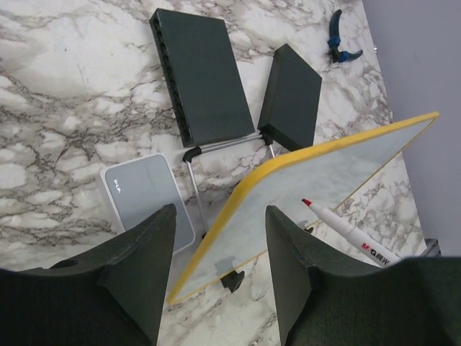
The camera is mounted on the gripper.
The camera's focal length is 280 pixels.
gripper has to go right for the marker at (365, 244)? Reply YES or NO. YES.
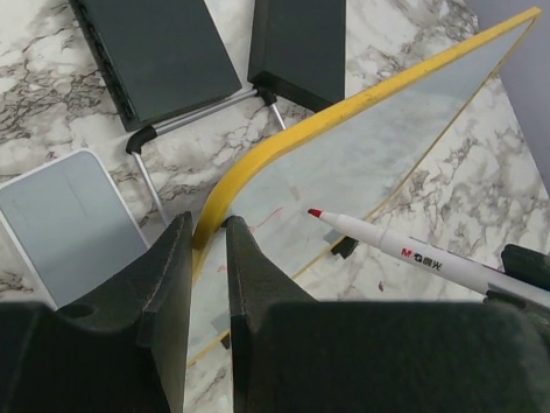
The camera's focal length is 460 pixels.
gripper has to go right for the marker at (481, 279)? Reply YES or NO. YES.
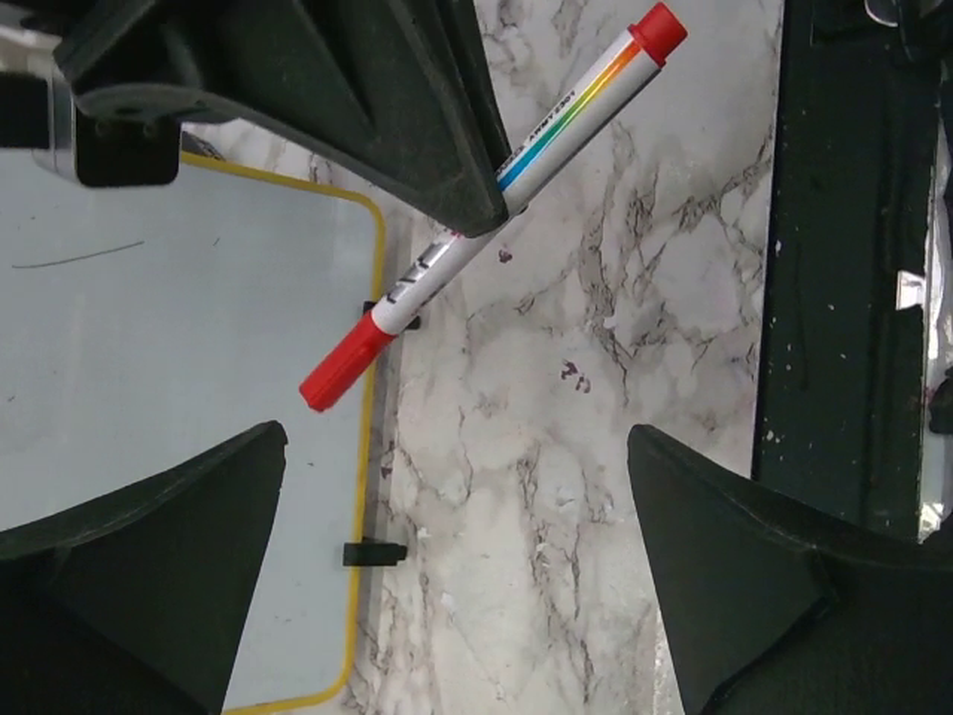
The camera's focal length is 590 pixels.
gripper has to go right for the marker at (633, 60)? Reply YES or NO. YES.
